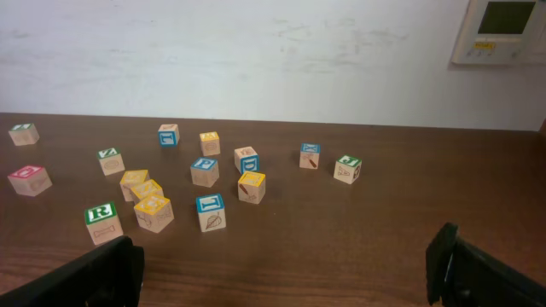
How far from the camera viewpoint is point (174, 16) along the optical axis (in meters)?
0.53

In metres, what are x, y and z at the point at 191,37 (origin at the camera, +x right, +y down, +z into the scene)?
(-0.158, -0.231, 0.550)

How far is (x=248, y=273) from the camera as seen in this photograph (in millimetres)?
284

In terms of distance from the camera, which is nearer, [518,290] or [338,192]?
[518,290]

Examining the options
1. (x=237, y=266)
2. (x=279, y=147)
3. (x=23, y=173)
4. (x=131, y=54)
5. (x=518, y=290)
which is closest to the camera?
(x=518, y=290)

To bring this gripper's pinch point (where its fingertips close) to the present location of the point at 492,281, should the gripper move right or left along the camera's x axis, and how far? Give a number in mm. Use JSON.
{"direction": "right", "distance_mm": 54}

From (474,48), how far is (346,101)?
258 mm

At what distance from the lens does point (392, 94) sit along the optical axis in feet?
1.94

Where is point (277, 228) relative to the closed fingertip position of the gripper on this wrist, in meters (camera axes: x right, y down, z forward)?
(0.009, 0.058, 0.245)

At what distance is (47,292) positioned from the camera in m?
0.06

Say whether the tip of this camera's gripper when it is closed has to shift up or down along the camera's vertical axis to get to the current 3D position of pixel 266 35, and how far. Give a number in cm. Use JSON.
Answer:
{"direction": "up", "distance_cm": 26.5}

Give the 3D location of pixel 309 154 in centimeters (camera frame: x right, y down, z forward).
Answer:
(6.3, 0.4, 45.0)

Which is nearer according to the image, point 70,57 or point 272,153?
point 272,153

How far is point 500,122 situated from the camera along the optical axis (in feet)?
2.01

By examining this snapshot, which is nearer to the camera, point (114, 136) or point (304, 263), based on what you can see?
point (304, 263)

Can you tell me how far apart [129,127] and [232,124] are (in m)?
0.22

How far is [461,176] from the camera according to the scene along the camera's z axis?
17.86 inches

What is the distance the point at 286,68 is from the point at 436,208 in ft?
1.23

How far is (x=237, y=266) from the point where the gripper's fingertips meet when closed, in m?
0.22

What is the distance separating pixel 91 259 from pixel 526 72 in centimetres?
76.7

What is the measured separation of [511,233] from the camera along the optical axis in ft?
1.12

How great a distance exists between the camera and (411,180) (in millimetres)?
437

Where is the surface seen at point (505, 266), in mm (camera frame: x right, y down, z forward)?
(59, 29, 69)

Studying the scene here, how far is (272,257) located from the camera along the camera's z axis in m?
0.30

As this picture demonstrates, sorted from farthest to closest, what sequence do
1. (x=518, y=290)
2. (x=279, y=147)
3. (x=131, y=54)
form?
(x=131, y=54) → (x=279, y=147) → (x=518, y=290)

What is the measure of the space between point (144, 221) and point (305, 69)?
418 mm

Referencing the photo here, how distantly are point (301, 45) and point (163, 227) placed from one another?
0.42 m
